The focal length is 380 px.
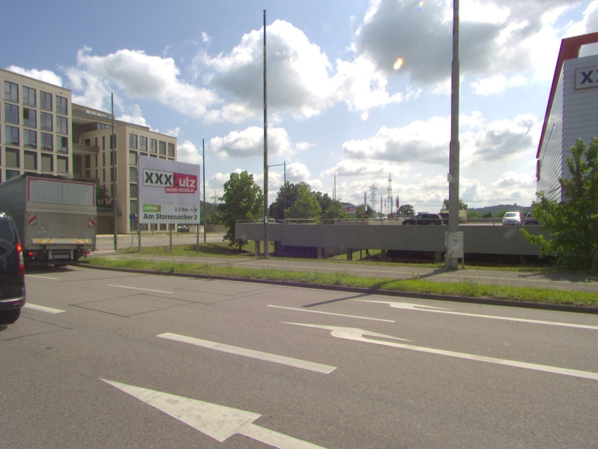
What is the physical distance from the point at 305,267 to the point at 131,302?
24.1 feet

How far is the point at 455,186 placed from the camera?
13.0 meters

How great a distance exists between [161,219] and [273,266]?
13609 mm

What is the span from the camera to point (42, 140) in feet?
224

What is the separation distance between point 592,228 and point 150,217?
23137 mm

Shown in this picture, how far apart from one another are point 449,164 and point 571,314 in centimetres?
694

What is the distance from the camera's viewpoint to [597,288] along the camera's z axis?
364 inches

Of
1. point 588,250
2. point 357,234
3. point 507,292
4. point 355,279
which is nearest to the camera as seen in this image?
point 507,292

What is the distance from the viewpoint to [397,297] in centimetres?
916

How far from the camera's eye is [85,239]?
1618 centimetres

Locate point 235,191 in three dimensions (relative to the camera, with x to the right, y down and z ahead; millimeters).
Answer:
(-6930, -3457, 41688)

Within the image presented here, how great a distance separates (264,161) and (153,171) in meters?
10.6

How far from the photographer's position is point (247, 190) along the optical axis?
40.2 meters

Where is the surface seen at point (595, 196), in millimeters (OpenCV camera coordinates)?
(9676, -884, 12298)

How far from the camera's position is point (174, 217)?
87.5ft

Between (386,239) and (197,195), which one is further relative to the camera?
(197,195)

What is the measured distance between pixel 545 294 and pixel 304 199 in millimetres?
44567

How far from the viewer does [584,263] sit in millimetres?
12199

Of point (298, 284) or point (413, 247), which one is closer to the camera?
point (298, 284)

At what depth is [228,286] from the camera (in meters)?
10.9

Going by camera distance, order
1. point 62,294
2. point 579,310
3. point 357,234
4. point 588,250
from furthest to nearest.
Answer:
point 357,234 → point 588,250 → point 62,294 → point 579,310

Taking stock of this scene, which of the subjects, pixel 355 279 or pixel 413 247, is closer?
pixel 355 279

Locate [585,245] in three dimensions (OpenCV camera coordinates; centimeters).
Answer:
(975, 69, 1283)
